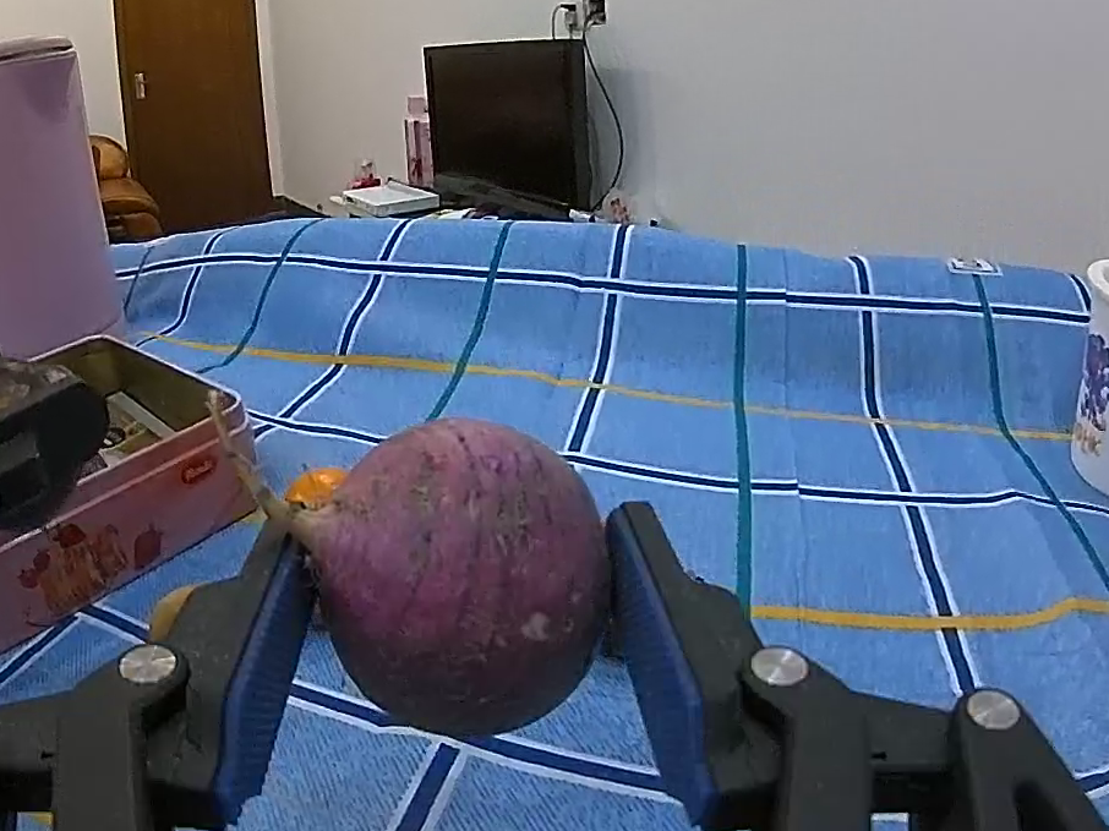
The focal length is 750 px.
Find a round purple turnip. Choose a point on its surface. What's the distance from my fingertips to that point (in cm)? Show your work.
Where the fingertips would meet: at (463, 533), depth ≈ 12.9 cm
Round purple turnip: at (458, 552), depth ≈ 9.6 cm
Ahead = object depth - fingertip depth = 9.6 - 12.9 = -3.3 cm
Right of the fingertips ≈ -0.1 cm
Down from the fingertips ≈ -0.7 cm
Straight-line distance = √(ahead² + right² + down²) = √((-3.3)² + (-0.1)² + (-0.7)²) = 3.4 cm
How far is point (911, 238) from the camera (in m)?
1.229
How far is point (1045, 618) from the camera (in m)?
0.186
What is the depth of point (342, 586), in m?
0.100
